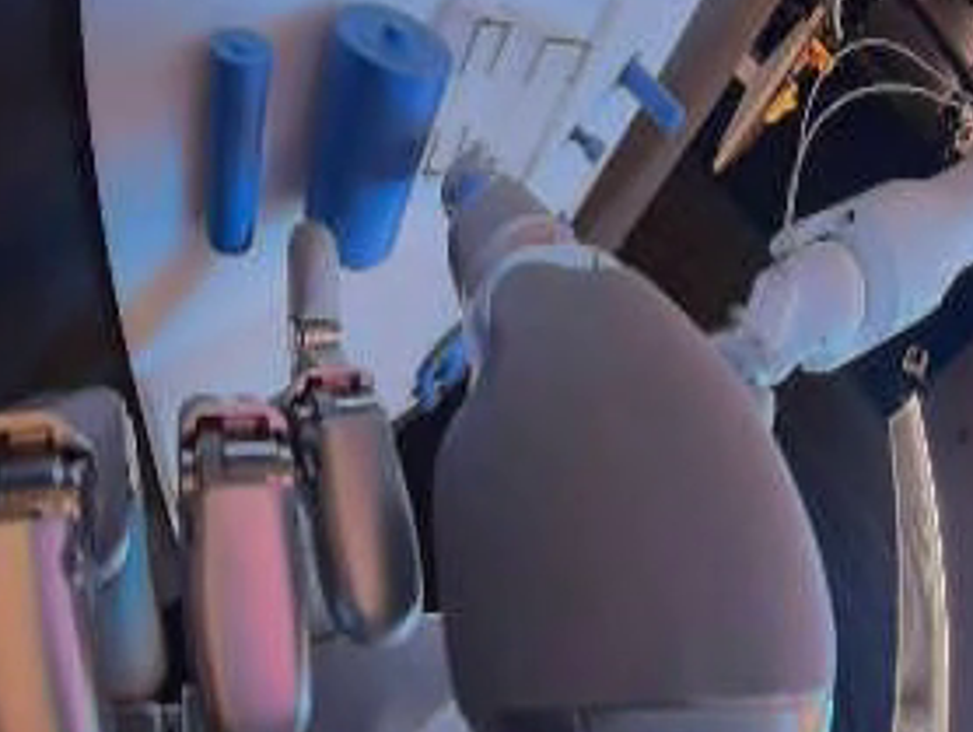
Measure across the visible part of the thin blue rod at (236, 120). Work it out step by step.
Physical size ≈ 4.9 cm
Endpoints: (231, 254), (240, 33)
Size in the image = sqrt((240 - 231)^2 + (254 - 33)^2) = 221 px
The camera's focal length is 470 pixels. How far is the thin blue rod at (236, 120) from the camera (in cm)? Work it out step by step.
Depth = focal length * physical size / size in the image = 470 * 4.9 / 221 = 10.4 cm
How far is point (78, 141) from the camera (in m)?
0.090
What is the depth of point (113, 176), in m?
0.099
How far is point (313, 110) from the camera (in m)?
0.135
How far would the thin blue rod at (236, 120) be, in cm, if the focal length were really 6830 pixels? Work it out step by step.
Depth = focal length * physical size / size in the image = 6830 * 4.9 / 221 = 151.4 cm
